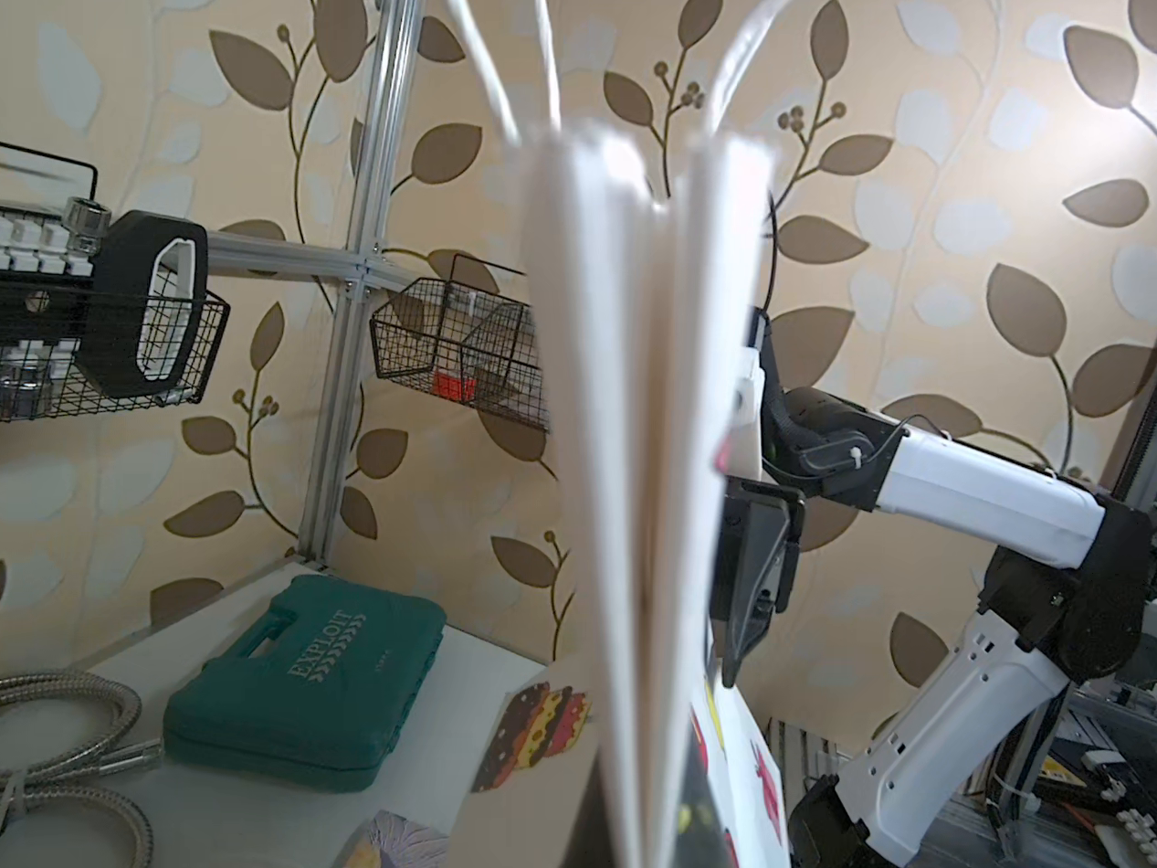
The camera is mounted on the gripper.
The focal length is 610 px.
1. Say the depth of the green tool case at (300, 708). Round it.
Roughly 0.57 metres
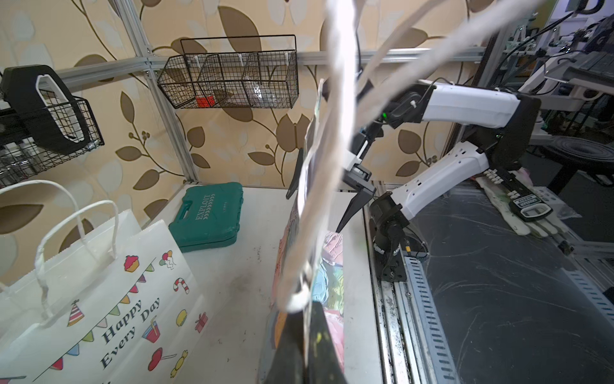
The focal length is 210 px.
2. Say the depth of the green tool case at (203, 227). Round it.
Roughly 0.60 metres
